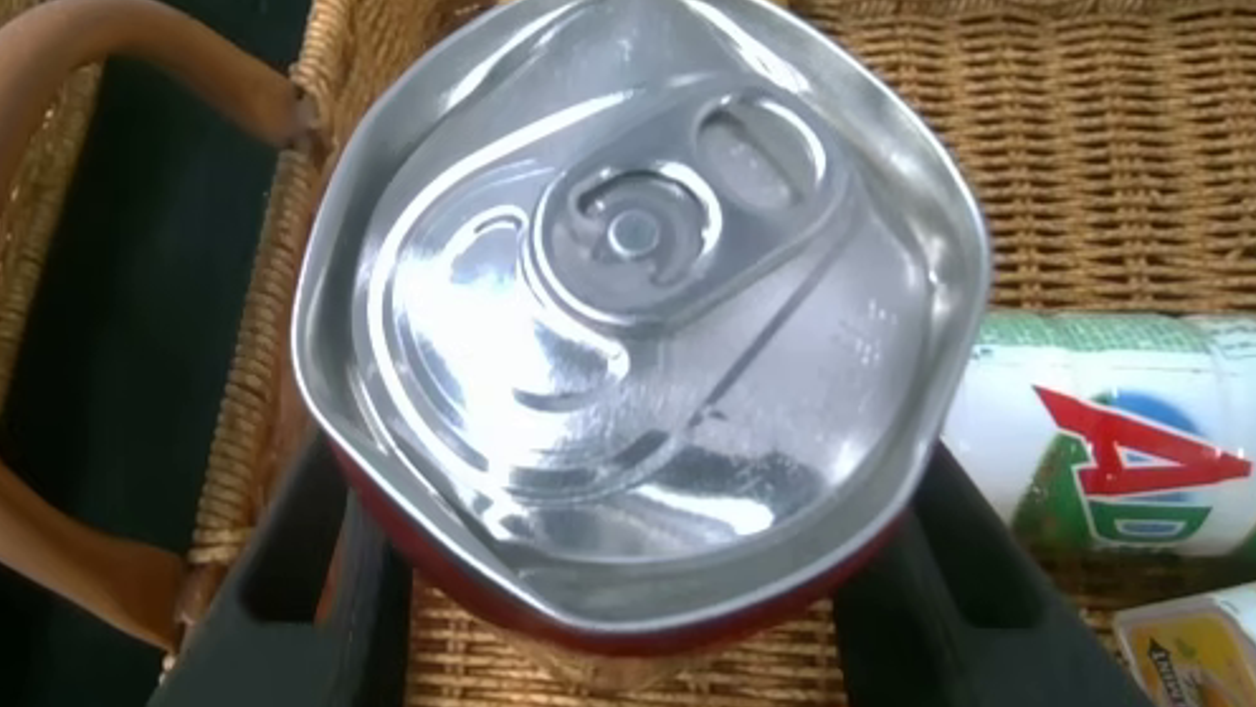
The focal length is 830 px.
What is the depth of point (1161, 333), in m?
0.16
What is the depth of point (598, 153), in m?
0.09
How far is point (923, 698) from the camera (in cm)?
9.1
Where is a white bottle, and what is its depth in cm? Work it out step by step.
Location: (1163, 434)
Opposite edges: (1154, 552), (1156, 316)
Span in the image = √((1156 - 1154)² + (552 - 316)²) = 236 px
True span ≈ 4.8 cm
Depth = focal length × true span / span in the image = 830 × 4.8 / 236 = 16.9 cm
